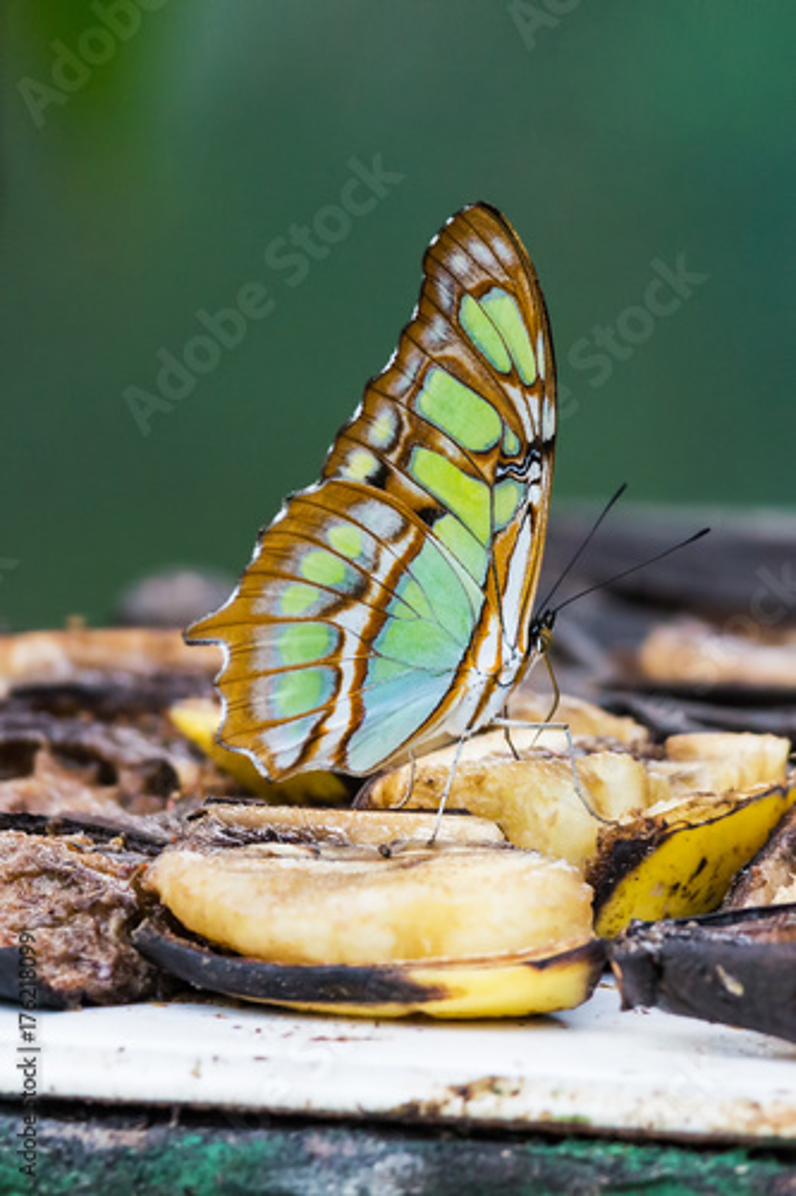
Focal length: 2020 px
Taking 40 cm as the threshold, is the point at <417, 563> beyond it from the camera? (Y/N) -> N.
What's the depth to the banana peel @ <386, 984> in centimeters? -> About 19.1 cm.
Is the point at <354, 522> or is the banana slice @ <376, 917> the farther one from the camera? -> The point at <354, 522>.
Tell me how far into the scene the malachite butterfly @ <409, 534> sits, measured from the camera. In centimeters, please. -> About 25.2 cm.
